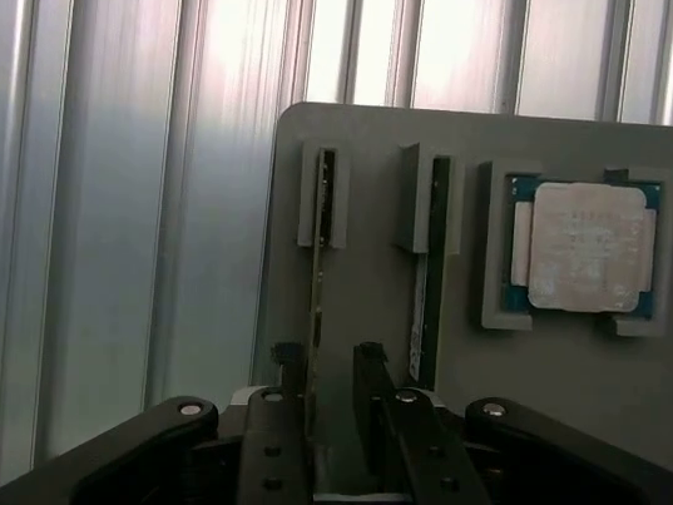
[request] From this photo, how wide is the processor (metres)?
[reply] approximately 0.049 m
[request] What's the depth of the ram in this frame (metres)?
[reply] approximately 0.158 m
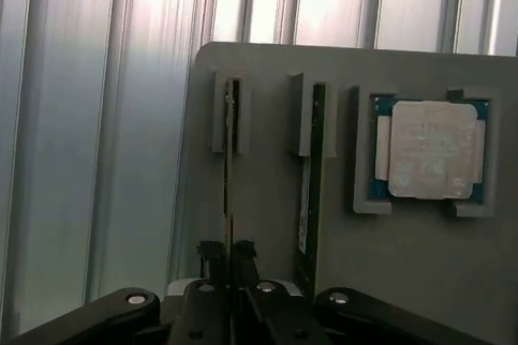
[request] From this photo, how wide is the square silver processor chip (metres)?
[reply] approximately 0.039 m
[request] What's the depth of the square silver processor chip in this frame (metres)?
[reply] approximately 0.183 m
